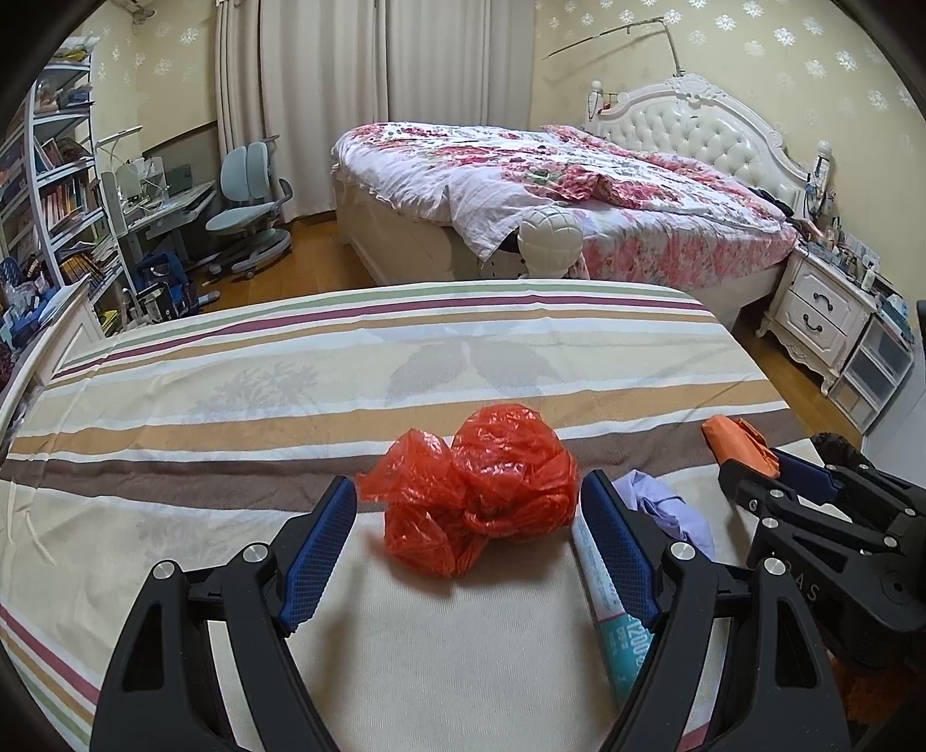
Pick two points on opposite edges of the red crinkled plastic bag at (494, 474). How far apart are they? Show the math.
Physical size: about 6.9 cm
Opposite edges: (385, 526), (561, 443)
Apparent size = sqrt((561 - 385)^2 + (526 - 443)^2) = 195 px
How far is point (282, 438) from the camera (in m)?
0.165
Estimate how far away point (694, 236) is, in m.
0.636
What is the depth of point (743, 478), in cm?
12.8
